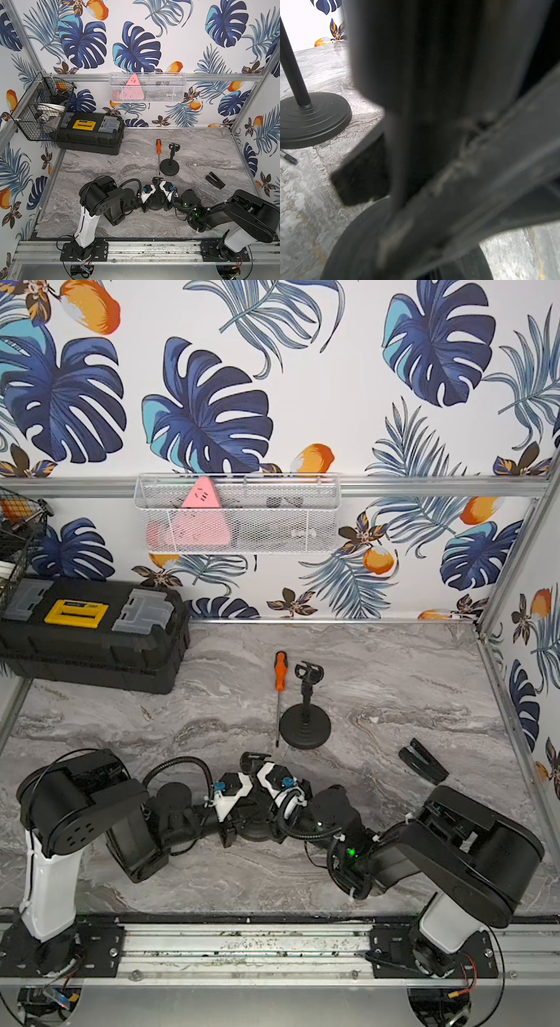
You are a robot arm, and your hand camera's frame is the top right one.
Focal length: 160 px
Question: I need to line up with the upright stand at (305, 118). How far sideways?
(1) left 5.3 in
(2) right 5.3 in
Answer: 1

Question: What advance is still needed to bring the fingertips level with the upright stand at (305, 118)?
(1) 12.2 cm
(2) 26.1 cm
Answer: 1

